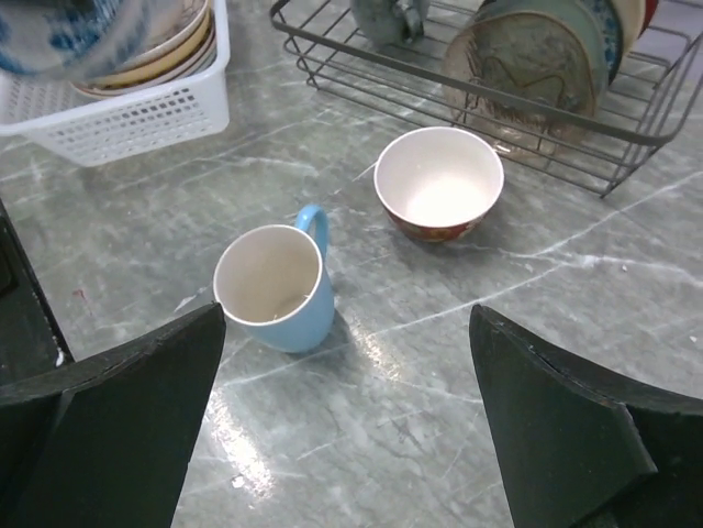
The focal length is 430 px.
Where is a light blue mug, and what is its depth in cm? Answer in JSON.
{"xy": [271, 286], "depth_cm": 38.1}
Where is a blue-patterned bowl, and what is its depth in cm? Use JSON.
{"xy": [47, 43], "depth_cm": 25.6}
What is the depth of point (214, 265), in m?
0.447
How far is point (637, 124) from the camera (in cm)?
45.9
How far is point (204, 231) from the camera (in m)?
0.470
